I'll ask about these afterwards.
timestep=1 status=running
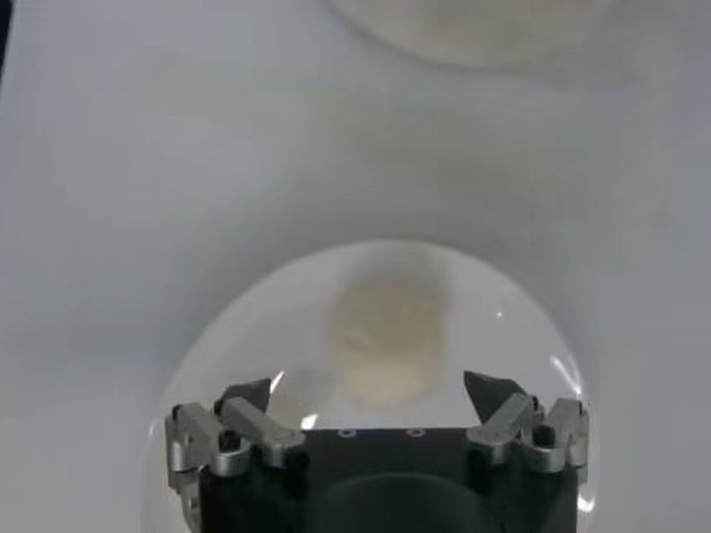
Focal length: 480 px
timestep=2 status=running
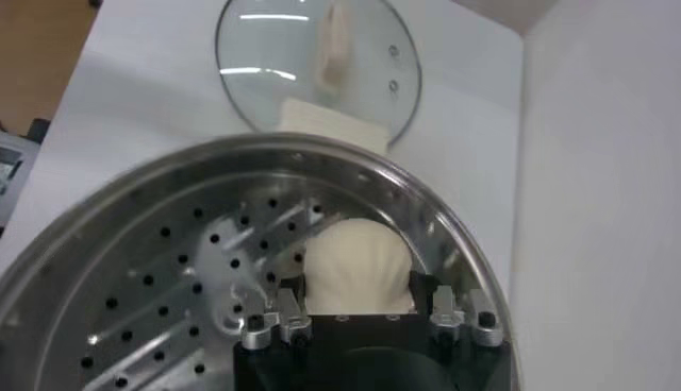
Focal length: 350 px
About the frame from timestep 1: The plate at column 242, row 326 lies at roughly 30.0 centimeters from the camera.
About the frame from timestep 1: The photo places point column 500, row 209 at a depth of 35.9 centimeters.
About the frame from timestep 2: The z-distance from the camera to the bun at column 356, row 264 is 21.6 centimeters.
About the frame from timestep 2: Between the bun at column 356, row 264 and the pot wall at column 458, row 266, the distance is 8.5 centimeters.
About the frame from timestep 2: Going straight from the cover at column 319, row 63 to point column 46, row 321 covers 36.5 centimeters.
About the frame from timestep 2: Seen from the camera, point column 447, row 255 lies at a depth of 25.4 centimeters.
